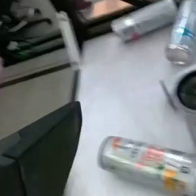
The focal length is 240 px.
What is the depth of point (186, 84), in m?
0.274
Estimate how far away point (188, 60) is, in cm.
47.6
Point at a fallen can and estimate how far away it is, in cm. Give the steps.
Position in the image: (152, 160)
Edge pixels: (148, 186), (158, 146)
Apparent size = √((158 - 148)² + (186 - 146)²) = 41 px
Physical size ≈ 5.6 cm
Distance = focal length × physical size / apparent size = 240 × 5.6 / 41 = 32.8 cm
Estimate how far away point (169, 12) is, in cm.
55.5
